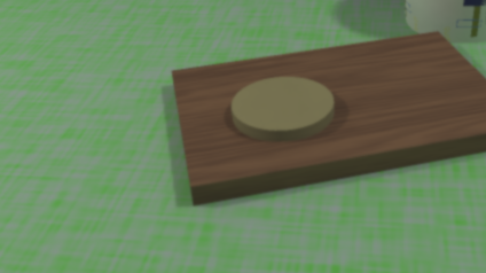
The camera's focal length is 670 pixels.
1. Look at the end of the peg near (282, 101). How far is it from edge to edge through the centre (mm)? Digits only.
49
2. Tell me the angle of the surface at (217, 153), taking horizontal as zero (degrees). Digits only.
0
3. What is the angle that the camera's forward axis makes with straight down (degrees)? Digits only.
56
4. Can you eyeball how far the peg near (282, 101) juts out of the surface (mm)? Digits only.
6
